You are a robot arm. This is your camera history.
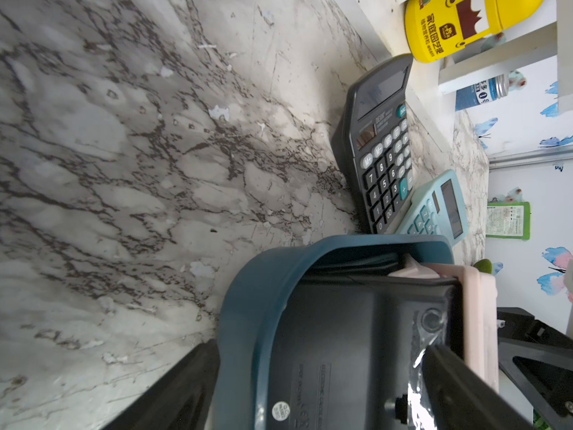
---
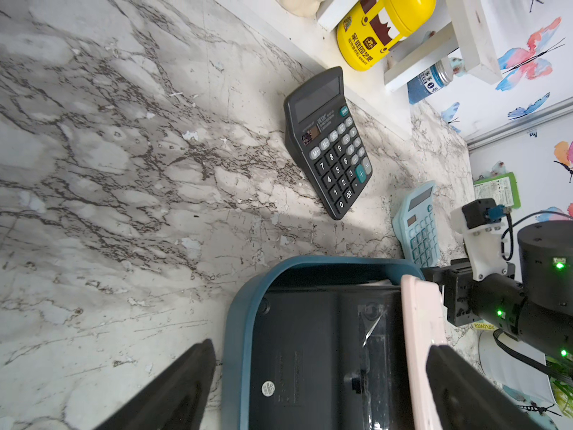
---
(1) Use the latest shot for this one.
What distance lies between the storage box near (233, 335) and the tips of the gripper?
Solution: 9.9 centimeters.
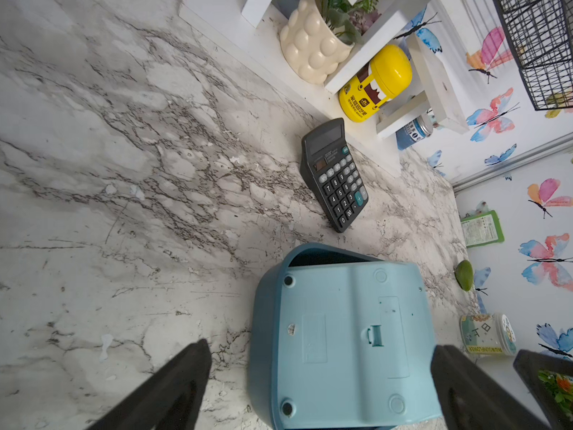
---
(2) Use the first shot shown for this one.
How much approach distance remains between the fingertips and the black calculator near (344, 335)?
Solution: 2.3 centimeters.
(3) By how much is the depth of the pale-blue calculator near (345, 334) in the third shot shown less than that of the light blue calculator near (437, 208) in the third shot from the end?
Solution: 13.0 centimeters.
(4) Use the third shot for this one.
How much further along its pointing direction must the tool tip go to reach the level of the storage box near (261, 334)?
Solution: 8.2 centimeters.
